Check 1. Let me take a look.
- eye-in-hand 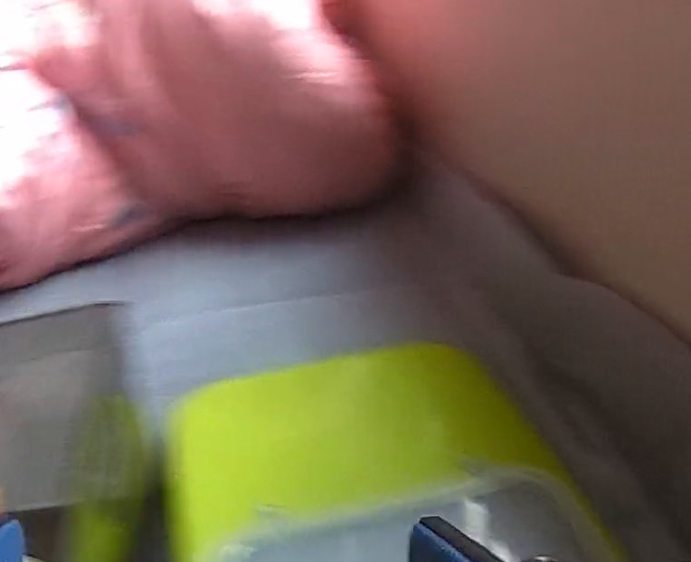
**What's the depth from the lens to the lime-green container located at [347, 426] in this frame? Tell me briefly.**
Maybe 43.6cm.

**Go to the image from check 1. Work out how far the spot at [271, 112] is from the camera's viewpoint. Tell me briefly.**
Estimated at 68.7cm.

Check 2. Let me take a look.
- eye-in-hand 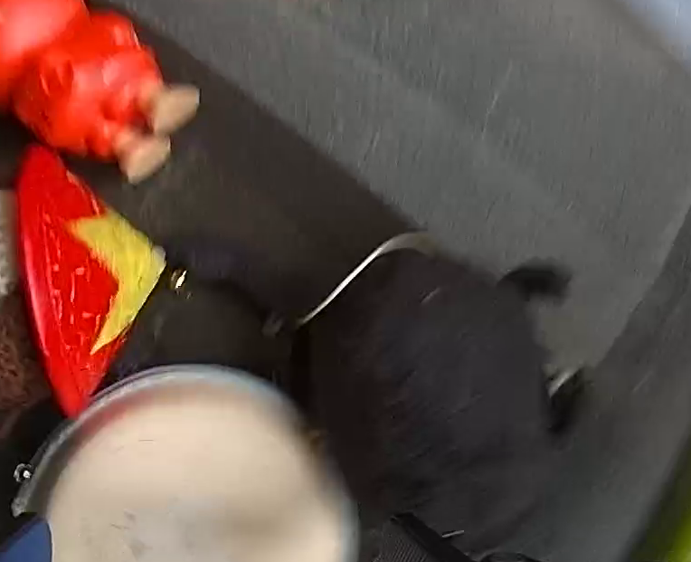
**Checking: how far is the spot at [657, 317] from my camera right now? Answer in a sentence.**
It's 26.9cm away.

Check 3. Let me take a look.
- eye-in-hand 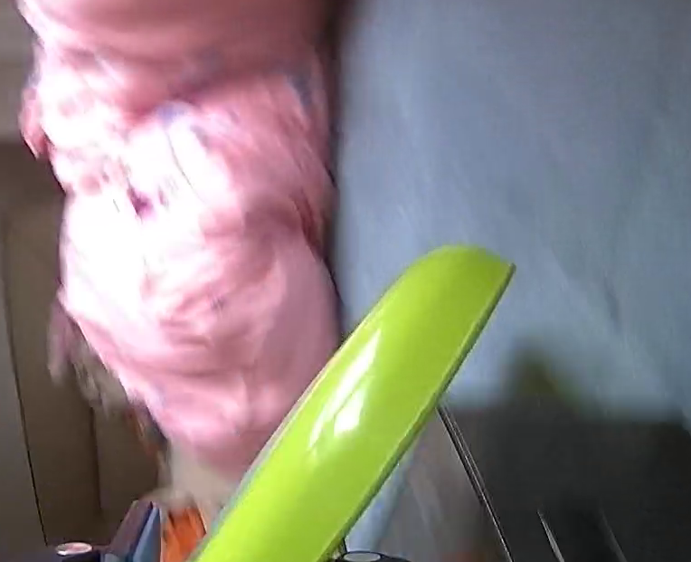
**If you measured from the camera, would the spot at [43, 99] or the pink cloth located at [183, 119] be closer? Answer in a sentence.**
That would be the pink cloth located at [183, 119].

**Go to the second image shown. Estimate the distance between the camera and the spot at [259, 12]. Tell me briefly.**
Around 27.7cm.

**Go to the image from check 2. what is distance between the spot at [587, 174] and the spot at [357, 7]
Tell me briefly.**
roughly 12.3cm

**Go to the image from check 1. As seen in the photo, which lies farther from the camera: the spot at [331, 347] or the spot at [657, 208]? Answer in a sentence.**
The more distant is the spot at [331, 347].

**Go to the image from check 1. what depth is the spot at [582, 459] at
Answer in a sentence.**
That's 41.1cm.

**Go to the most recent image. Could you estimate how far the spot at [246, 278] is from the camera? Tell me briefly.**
Somewhere near 71.0cm.

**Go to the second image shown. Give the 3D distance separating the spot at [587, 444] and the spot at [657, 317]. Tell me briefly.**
About 6.3cm, straight-line.

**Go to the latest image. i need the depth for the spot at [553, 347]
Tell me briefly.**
Around 40.0cm.

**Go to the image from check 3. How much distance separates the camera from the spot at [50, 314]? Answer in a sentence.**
It's roughly 206.5cm from the lens.

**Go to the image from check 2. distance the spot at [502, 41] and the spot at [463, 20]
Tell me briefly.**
Approximately 2.0cm.

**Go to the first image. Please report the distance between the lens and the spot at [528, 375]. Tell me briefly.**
49.1cm, roughly.

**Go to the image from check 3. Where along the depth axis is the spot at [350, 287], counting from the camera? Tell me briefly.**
Around 79.6cm.

